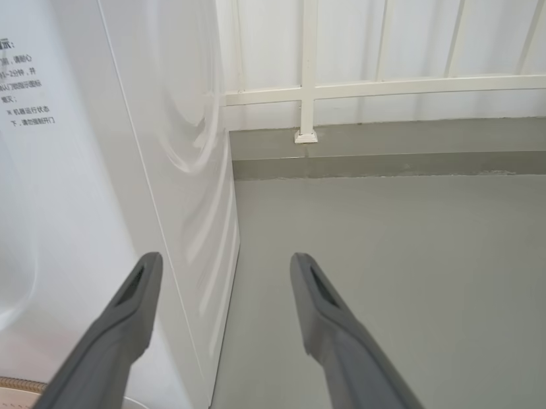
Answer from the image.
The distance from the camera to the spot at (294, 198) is 40.4 in.
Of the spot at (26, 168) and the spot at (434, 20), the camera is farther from the spot at (434, 20).
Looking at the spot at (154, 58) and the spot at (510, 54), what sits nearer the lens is the spot at (154, 58).
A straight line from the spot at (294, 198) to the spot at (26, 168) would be 33.9 in long.
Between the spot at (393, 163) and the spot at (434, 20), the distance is 17.8 in.
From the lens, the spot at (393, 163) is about 43.4 in away.
